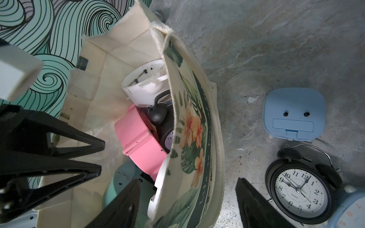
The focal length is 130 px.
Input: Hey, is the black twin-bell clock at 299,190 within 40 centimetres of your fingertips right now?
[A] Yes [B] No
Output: A
